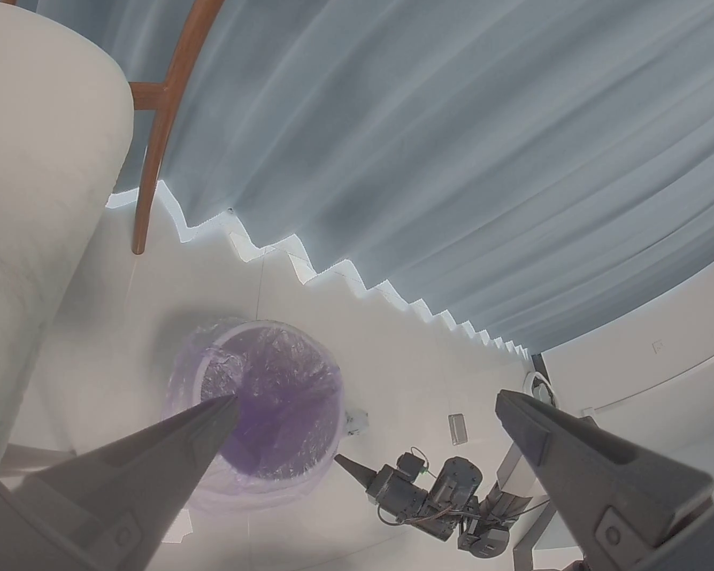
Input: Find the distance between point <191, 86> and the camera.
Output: ~396 mm
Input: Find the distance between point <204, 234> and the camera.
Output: ~654 mm
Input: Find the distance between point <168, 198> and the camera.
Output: ~618 mm
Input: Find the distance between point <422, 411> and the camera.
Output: ~923 mm
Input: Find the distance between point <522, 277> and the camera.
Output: ~1015 mm
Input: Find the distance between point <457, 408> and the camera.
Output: ~1056 mm
